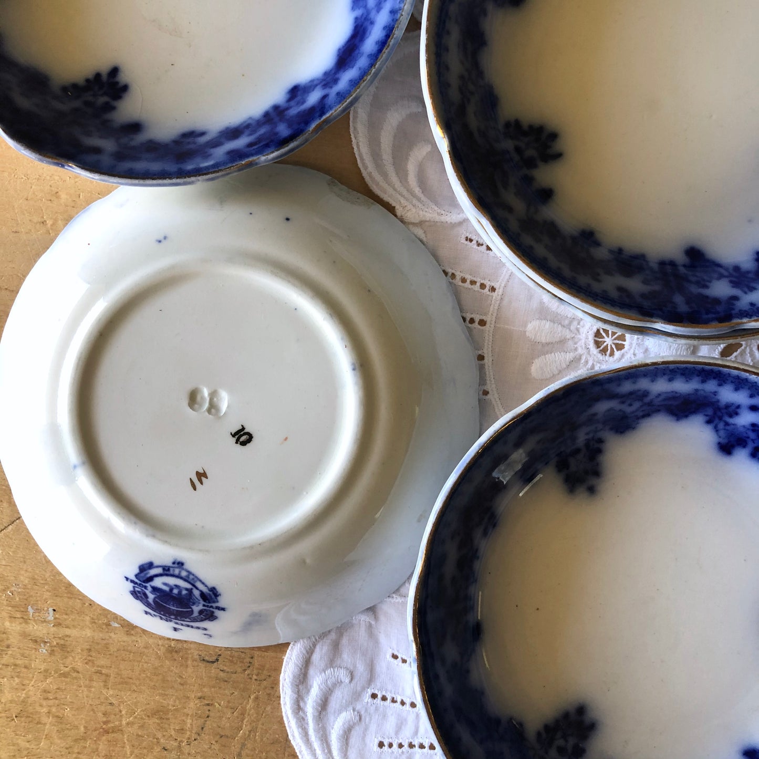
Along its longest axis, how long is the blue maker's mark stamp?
Approximately 27 millimetres.
